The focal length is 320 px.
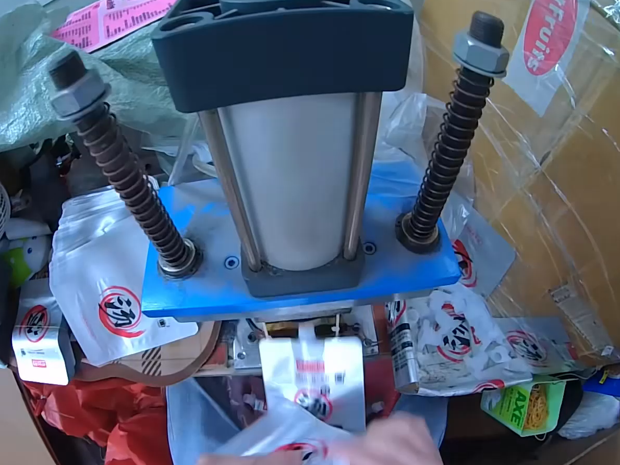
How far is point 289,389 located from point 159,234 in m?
0.271

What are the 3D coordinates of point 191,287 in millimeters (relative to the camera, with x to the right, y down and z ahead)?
(-82, 38, 210)

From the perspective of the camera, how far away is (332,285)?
21.1cm

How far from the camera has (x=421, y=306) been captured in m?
0.421

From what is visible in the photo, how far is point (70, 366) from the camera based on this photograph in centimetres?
36.8

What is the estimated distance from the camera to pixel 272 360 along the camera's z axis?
0.369 metres

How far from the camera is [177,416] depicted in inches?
17.05

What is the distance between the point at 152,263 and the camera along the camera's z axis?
0.218 m

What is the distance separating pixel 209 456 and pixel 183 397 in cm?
27.0

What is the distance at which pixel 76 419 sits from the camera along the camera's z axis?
0.683 meters

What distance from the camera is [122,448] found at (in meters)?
0.638

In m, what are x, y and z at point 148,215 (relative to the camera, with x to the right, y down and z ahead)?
(-0.093, -0.011, 0.168)

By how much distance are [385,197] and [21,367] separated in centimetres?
62.3

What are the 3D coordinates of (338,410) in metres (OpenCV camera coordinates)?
(0.040, 0.212, 0.340)

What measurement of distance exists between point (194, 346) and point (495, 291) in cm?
40.1

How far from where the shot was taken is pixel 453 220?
319 mm
